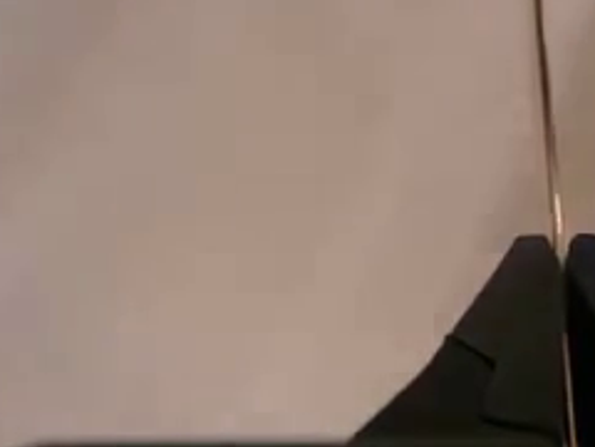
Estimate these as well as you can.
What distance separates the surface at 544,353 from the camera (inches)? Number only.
2.8
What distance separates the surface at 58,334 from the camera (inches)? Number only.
8.5
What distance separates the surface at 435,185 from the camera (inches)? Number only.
11.5
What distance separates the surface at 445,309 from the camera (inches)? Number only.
11.7
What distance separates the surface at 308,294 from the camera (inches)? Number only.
10.2
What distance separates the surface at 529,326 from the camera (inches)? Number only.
3.0
